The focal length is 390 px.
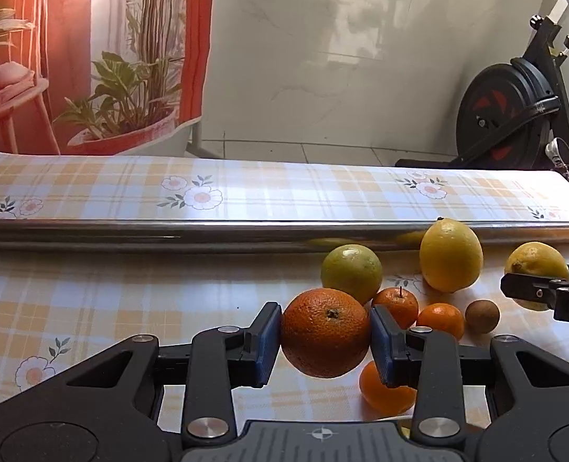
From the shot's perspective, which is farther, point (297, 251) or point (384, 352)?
point (297, 251)

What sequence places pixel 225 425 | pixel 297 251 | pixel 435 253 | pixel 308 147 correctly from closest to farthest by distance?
pixel 225 425
pixel 435 253
pixel 297 251
pixel 308 147

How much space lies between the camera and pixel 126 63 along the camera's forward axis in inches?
33.42

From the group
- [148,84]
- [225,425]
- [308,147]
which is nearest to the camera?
[225,425]

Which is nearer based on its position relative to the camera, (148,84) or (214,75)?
(148,84)

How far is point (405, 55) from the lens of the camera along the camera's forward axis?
134.4cm

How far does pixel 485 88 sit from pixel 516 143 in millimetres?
280

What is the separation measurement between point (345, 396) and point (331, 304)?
5.24 inches

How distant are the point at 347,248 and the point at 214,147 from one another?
3.982 ft

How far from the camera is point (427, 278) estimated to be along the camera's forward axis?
31.4cm

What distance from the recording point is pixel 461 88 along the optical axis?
1.44 meters

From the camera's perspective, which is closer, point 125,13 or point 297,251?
point 297,251

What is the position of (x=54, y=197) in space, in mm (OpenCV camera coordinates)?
(-240, -33, 356)

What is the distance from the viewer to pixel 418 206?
42.8cm

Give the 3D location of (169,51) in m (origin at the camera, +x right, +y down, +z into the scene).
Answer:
(-0.316, -0.470, 0.933)

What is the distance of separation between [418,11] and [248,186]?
1233 mm

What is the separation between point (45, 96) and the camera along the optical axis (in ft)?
2.33

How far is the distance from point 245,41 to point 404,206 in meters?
1.05

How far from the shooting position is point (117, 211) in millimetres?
356

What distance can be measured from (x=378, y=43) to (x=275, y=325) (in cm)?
142.0

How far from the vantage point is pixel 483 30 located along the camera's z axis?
1273mm

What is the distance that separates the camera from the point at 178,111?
3.543 feet

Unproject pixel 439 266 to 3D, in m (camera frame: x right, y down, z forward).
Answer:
(0.127, 0.030, 0.304)
